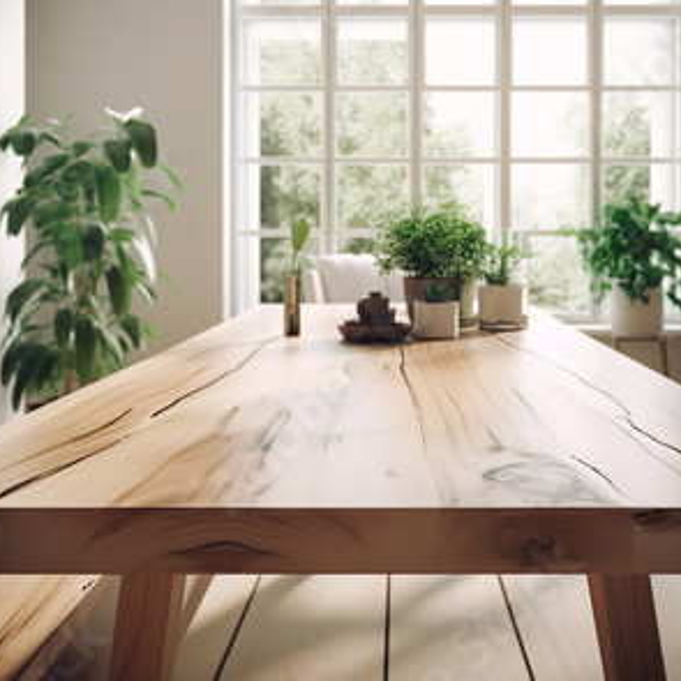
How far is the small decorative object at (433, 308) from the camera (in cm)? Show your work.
Endpoints: (436, 283), (436, 340)
Physical size: about 14.1 cm
Size in the image = 340 - 283 = 57 px
Focal length: about 850 px
Depth = focal length * physical size / size in the image = 850 * 14.1 / 57 = 210.3 cm
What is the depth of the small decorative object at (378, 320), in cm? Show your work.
Endpoints: (337, 325), (409, 325)
Physical size: about 17.6 cm
Size in the image = 409 - 337 = 72 px
Depth = focal length * physical size / size in the image = 850 * 17.6 / 72 = 207.8 cm
